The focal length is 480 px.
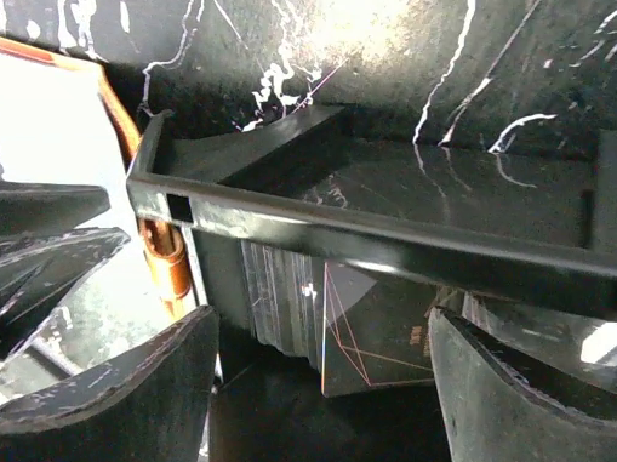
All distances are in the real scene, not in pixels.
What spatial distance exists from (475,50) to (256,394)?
14.1 cm

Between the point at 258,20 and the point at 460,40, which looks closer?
the point at 460,40

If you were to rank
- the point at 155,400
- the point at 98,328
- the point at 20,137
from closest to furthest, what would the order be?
the point at 155,400 < the point at 20,137 < the point at 98,328

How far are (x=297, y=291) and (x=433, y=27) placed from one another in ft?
0.31

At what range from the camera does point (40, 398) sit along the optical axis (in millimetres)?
80

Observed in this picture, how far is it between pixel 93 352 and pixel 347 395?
0.25 meters

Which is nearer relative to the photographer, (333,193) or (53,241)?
(333,193)

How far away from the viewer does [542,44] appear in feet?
0.42

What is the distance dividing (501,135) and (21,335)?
21.9 cm

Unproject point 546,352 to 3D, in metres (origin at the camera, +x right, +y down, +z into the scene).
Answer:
(0.071, 0.036, 0.137)

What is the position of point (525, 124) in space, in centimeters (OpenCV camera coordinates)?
(6.4, -3.1, 13.8)

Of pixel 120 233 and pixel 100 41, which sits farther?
pixel 120 233

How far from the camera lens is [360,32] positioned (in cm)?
15.1

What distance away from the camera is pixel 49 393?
0.273 feet

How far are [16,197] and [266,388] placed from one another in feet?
0.46

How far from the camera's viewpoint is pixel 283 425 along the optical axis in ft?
0.56

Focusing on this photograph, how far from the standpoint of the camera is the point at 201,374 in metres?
0.13

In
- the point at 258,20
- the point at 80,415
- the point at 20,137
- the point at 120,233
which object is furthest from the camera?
the point at 20,137

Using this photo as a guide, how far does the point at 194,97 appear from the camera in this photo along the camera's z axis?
0.20 meters

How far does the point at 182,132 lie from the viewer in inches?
8.16

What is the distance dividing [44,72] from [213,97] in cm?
10.0

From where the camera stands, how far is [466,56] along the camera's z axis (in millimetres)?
138

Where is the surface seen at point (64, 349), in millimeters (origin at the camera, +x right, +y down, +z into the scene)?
(-191, 93, 374)
